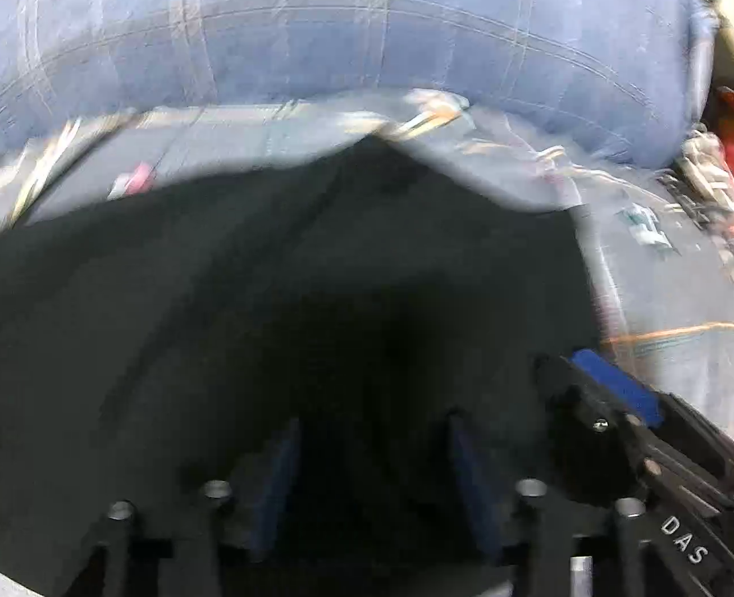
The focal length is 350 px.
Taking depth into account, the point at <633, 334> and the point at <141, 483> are 11.4 in apart.
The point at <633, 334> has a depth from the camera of 7.7 in.
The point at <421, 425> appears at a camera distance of 4.6 in.
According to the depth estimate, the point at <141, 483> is 3.4 in from the camera.
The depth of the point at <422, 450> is 4.4 in.
